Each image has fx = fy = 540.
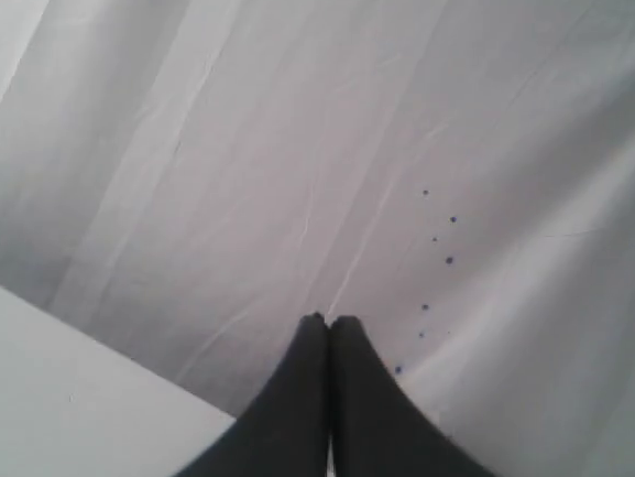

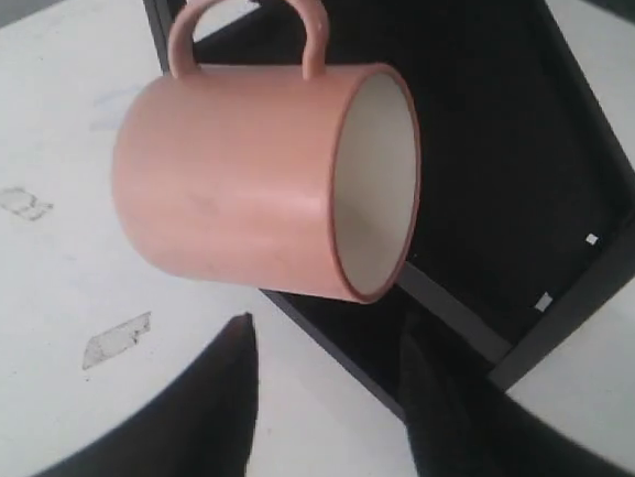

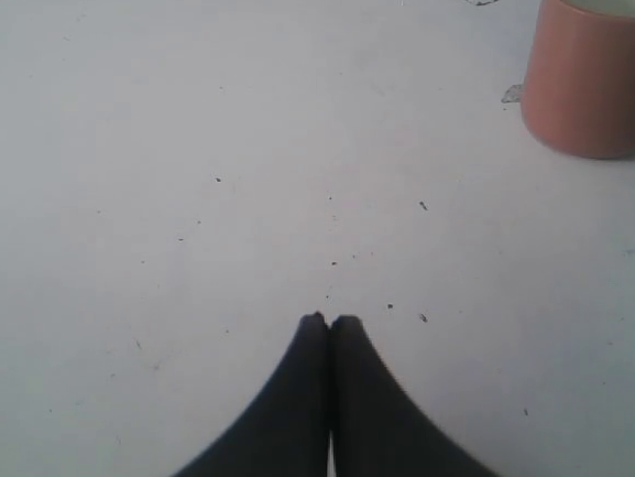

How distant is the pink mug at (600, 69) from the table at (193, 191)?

Around 23.5 cm, point to point.

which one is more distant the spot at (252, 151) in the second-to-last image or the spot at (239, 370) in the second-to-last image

My answer is the spot at (252, 151) in the second-to-last image.

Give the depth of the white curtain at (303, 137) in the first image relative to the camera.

Somewhere near 68.7 cm.

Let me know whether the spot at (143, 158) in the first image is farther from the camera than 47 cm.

yes

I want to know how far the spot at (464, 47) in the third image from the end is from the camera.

About 63.9 cm from the camera.

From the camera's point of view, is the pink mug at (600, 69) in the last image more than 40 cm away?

no

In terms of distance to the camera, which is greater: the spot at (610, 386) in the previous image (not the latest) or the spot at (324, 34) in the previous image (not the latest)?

That's the spot at (610, 386) in the previous image (not the latest).

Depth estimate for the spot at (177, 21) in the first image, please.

Its depth is about 67.6 cm.

